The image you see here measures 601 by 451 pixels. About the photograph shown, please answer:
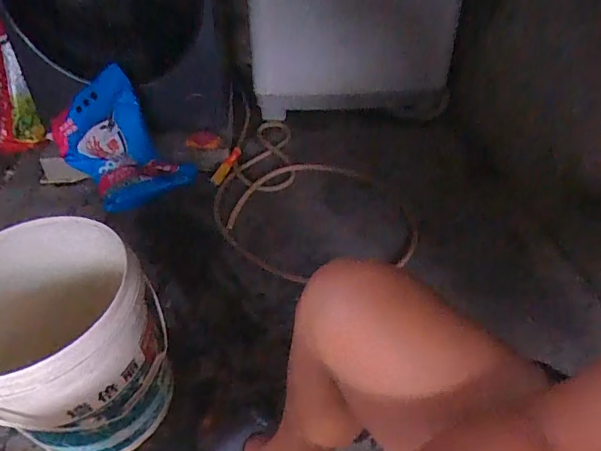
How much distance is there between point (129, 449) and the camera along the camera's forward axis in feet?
2.694

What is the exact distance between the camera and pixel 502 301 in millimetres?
1252

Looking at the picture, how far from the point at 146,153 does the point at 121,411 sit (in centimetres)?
74.6

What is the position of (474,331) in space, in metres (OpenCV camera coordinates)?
(0.162, 0.098, 0.421)

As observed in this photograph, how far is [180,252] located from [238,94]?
0.649 metres

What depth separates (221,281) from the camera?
1.125m

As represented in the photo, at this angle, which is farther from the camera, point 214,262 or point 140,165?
point 140,165

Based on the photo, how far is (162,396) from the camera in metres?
0.831

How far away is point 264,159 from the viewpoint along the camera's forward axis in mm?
1524

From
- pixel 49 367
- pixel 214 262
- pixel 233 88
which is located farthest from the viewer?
pixel 233 88

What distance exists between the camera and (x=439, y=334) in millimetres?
423

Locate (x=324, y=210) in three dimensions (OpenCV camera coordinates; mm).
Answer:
(69, -45, 1331)

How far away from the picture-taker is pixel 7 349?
861 mm

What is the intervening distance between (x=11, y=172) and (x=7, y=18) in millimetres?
488

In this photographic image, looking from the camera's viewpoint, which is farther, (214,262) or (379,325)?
(214,262)

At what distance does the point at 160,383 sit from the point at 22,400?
9.84 inches

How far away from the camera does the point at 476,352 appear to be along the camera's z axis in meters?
0.409

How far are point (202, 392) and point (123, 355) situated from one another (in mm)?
259

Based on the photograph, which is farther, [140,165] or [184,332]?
[140,165]

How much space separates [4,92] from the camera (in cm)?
131.8

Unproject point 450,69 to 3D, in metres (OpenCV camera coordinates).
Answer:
(0.548, -0.573, 1.661)

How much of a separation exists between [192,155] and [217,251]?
359 millimetres

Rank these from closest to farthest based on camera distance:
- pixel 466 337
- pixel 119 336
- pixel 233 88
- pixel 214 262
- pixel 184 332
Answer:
pixel 466 337, pixel 119 336, pixel 184 332, pixel 214 262, pixel 233 88
